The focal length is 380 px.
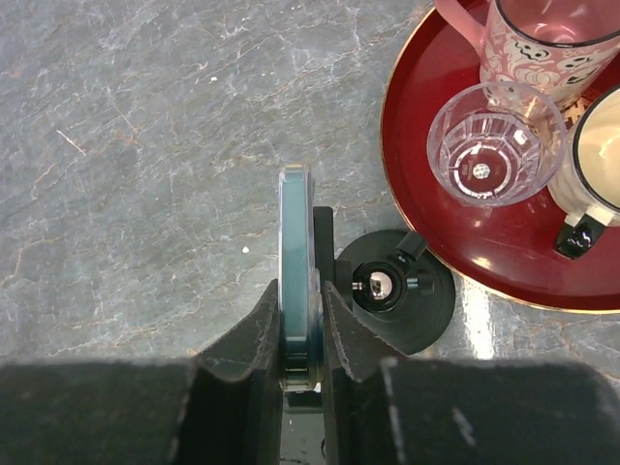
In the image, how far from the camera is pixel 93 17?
511mm

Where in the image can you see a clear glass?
[489, 145]

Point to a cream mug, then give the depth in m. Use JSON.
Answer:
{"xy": [596, 165], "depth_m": 0.243}

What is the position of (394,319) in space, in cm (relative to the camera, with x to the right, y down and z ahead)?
(7.6, 7.6, 33.4)

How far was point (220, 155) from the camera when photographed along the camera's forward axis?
0.43 m

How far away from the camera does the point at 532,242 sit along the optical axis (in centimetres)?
31.4

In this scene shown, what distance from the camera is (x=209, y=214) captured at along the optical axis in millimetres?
427

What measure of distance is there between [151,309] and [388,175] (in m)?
0.31

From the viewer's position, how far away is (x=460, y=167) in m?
0.33

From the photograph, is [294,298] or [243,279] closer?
[294,298]

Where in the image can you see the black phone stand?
[402, 291]

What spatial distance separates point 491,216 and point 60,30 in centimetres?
61.3

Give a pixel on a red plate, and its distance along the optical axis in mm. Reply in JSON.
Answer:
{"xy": [504, 262], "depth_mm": 320}

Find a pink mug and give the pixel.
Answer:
(542,39)

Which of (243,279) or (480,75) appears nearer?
(480,75)

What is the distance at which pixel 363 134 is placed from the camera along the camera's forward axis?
1.223 feet

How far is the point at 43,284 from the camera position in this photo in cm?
51.1

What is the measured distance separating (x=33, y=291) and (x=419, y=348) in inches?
20.19

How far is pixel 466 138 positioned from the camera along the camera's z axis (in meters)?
0.32

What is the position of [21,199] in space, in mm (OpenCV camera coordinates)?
(-411, -49, 537)

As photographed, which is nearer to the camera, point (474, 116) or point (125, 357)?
point (474, 116)

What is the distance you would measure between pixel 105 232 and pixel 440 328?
41.1 cm
